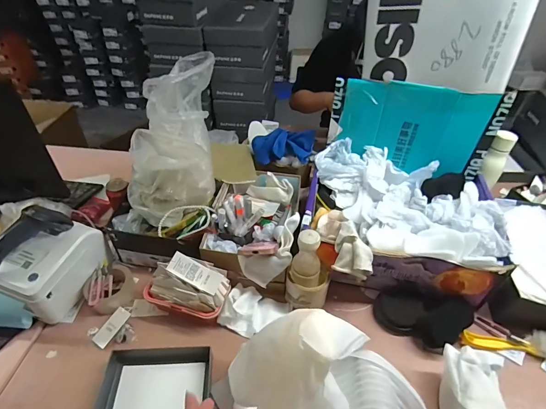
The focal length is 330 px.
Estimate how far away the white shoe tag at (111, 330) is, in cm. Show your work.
Opposite edges: (126, 309), (96, 344)
Actual size: about 9.3 cm
Size in pixels = sqrt((126 - 96)^2 + (344 - 309)^2) = 46 px
Depth = focal length * actual size / size in pixels = 330 * 9.3 / 46 = 66.7 cm
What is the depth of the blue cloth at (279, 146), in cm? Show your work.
Opposite edges: (251, 144), (314, 142)
Actual size: about 17.2 cm
Size in pixels = sqrt((314 - 251)^2 + (144 - 142)^2) = 63 px
Depth = focal length * actual size / size in pixels = 330 * 17.2 / 63 = 90.1 cm
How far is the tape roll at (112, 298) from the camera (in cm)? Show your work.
Opposite edges: (85, 299), (133, 277)
Actual size: about 11.4 cm
Size in pixels = sqrt((133 - 85)^2 + (299 - 277)^2) = 53 px
Depth = focal length * actual size / size in pixels = 330 * 11.4 / 53 = 71.0 cm
